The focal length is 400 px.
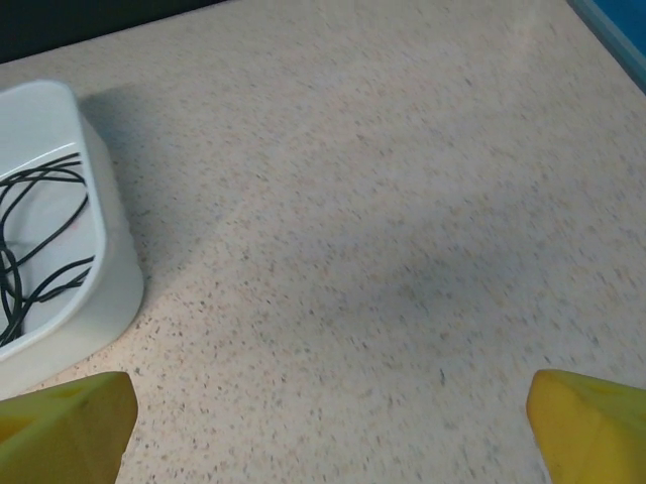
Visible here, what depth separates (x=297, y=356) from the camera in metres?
0.242

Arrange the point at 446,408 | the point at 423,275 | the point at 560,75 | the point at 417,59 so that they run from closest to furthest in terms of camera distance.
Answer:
the point at 446,408
the point at 423,275
the point at 560,75
the point at 417,59

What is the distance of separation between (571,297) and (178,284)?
0.255 meters

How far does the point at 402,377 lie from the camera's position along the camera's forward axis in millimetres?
225

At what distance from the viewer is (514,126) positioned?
0.297 metres

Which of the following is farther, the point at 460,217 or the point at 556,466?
the point at 460,217

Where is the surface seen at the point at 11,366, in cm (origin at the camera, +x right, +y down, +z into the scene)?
(-17.3, 6.7, 21.6)

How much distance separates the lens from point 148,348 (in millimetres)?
261

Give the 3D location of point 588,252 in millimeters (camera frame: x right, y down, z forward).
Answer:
(163, 4, 241)

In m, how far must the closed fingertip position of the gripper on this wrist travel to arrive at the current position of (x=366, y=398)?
0.142

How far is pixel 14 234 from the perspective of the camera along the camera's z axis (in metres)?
0.327

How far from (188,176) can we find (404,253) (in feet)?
0.628

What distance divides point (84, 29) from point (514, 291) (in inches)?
21.28

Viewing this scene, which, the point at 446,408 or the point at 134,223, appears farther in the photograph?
the point at 134,223

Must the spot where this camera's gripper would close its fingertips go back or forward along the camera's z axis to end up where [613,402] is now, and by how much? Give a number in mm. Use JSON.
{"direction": "back", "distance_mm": 20}

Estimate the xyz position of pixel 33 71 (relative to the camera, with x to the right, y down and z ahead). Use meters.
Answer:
(-0.340, -0.205, 0.457)

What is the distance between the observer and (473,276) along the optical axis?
246 millimetres

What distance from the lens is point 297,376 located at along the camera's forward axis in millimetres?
236

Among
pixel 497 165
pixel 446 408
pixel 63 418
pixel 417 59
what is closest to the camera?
pixel 63 418

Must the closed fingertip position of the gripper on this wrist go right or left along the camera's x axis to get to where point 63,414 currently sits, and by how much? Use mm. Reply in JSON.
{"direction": "left", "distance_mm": 49}

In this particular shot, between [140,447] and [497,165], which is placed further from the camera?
[497,165]

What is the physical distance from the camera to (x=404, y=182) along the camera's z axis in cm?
29.0

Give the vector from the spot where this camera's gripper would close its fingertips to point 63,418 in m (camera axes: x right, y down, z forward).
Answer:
(-0.049, -0.003, -0.022)

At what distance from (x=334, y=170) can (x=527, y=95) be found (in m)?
0.164

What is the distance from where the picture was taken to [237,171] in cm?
32.4

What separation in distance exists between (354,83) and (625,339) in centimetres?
27.6

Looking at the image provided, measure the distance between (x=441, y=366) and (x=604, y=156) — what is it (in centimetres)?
18.8
